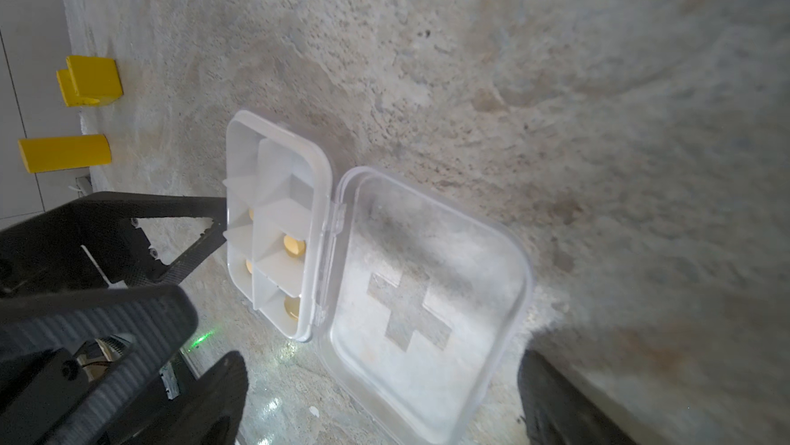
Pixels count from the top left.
Q: From the camera's viewpoint, would 'go left of the yellow block located at <91, 81>' be a good hint for finding the cross located at <410, 312>?
A: No
Q: Approaching the yellow cylinder located at <65, 153> to sweep it over to the cross located at <410, 312>: come at it from the left or right, in camera terms?
A: Left
Q: Scanning the camera image from right to left, does the yellow block located at <91, 81> show up earlier than the gripper?
A: No
Q: Would it be accurate to say the cross located at <410, 312> is farther from the camera than the yellow block located at <91, 81>?
A: No
Q: In a coordinate system for this image where y increases upward, would the yellow block located at <91, 81> get a lower y value than the yellow cylinder located at <65, 153>?
A: No
